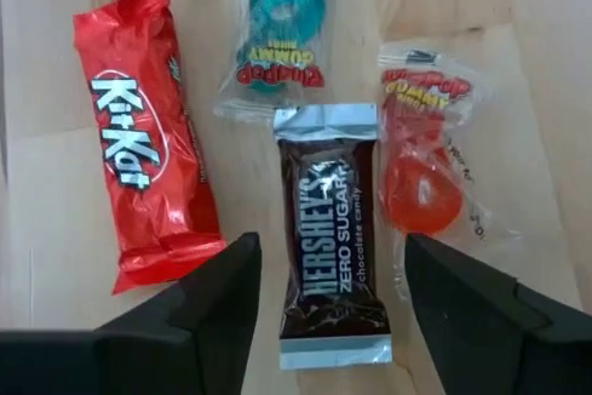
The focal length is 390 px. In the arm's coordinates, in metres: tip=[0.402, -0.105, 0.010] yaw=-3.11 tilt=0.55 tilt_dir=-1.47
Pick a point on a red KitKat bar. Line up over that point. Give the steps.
Red KitKat bar: at (138, 141)
Spot straight below the gripper: (335, 249)
Gap right in the image ≈ -0.056 m
Gap up in the image ≈ 0.031 m
Image right, in the arm's axes = (cos(yaw), sin(yaw)) = (cos(-3.11), sin(-3.11)) = (-1.000, -0.032)
Image up, in the arm's axes = (-sin(yaw), cos(yaw)) = (0.032, -1.000)
Move = gap right × image right + gap up × image up = -0.056 × (-1.000, -0.032) + 0.031 × (0.032, -1.000) = (0.057, -0.029) m
Target = tip + move = (0.402, -0.105) + (0.057, -0.029) = (0.459, -0.134) m
Length of the move = √(0.057² + (-0.029)²) = 0.064 m
Already lined up (within 0.02 m)? 0.064 ≥ 0.02, so no
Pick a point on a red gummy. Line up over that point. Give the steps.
Red gummy: at (423, 166)
Spot straight below the gripper: (335, 249)
Gap right in the image ≈ 0.028 m
Gap up in the image ≈ 0.025 m
Image right, in the arm's axes = (cos(yaw), sin(yaw)) = (cos(-3.11), sin(-3.11)) = (-1.000, -0.032)
Image up, in the arm's axes = (-sin(yaw), cos(yaw)) = (0.032, -1.000)
Move = gap right × image right + gap up × image up = 0.028 × (-1.000, -0.032) + 0.025 × (0.032, -1.000) = (-0.027, -0.026) m
Target = tip + move = (0.402, -0.105) + (-0.027, -0.026) = (0.375, -0.131) m
Length of the move = √((-0.027)² + (-0.026)²) = 0.037 m
Already lined up (within 0.02 m)? 0.037 ≥ 0.02, so no
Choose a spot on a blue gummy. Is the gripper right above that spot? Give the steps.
Blue gummy: at (276, 32)
Spot straight below the gripper: (335, 249)
Gap right in the image ≈ -0.017 m
Gap up in the image ≈ 0.069 m
Image right, in the arm's axes = (cos(yaw), sin(yaw)) = (cos(-3.11), sin(-3.11)) = (-1.000, -0.032)
Image up, in the arm's axes = (-sin(yaw), cos(yaw)) = (0.032, -1.000)
Move = gap right × image right + gap up × image up = -0.017 × (-1.000, -0.032) + 0.069 × (0.032, -1.000) = (0.019, -0.068) m
Target = tip + move = (0.402, -0.105) + (0.019, -0.068) = (0.421, -0.173) m
Length of the move = √(0.019² + (-0.068)²) = 0.071 m
Lined up (within 0.02 m)? 0.071 ≥ 0.02, so no
